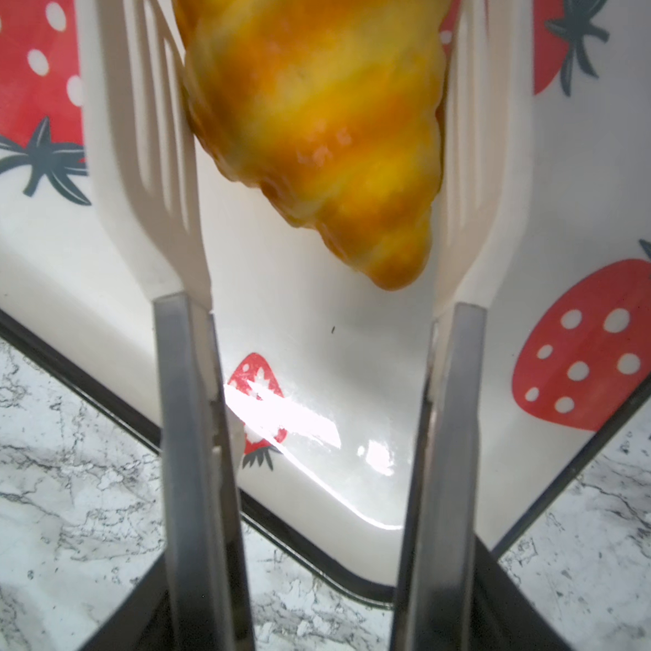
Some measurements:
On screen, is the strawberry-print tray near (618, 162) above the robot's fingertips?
Yes.
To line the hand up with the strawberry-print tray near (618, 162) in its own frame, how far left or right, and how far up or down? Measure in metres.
The in-plane displacement from the gripper axis to the strawberry-print tray near (618, 162) amounts to 0.097 m right and 0.073 m up.
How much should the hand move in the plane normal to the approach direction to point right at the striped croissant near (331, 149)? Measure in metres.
To line the gripper up with the striped croissant near (331, 149) in its own frame, it should move 0.005 m left and 0.081 m up.
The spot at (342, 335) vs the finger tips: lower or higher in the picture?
The spot at (342, 335) is higher in the picture.
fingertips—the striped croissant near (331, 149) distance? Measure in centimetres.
The striped croissant near (331, 149) is located 8.6 cm from the end effector's fingertips.
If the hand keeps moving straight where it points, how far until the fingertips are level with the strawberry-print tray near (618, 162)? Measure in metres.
In the pointing direction, the distance still to close between the jaws and the strawberry-print tray near (618, 162) is 0.080 m.
